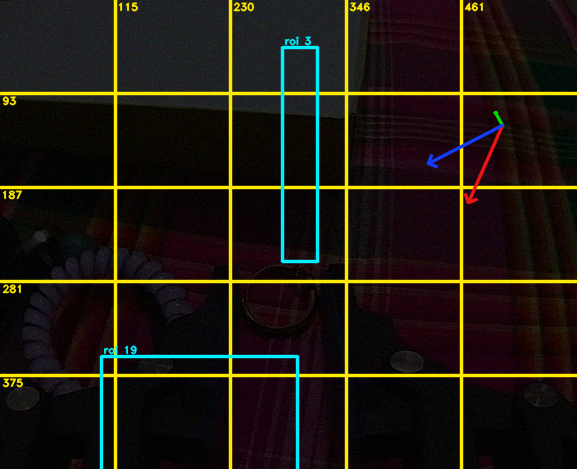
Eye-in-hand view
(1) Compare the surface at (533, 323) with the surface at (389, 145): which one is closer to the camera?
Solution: The surface at (533, 323)
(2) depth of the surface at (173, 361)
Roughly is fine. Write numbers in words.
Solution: Three inches
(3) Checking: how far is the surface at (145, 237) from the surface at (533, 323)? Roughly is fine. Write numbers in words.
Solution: Five inches
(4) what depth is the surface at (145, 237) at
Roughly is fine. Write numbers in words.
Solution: Six inches
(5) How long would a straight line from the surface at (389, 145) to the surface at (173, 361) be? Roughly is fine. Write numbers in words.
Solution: Four inches
